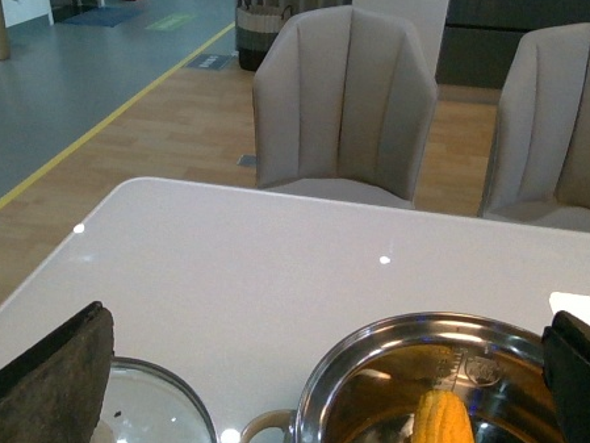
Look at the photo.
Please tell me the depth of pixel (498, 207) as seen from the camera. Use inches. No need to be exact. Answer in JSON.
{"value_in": 54}
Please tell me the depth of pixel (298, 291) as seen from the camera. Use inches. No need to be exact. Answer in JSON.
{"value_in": 26}
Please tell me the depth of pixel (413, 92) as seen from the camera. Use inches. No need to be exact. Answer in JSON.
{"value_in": 50}
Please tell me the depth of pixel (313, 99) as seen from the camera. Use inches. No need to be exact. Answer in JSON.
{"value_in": 55}
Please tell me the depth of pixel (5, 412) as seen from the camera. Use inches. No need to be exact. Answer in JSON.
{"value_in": 3}
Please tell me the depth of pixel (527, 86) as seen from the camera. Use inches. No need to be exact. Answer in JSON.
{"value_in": 49}
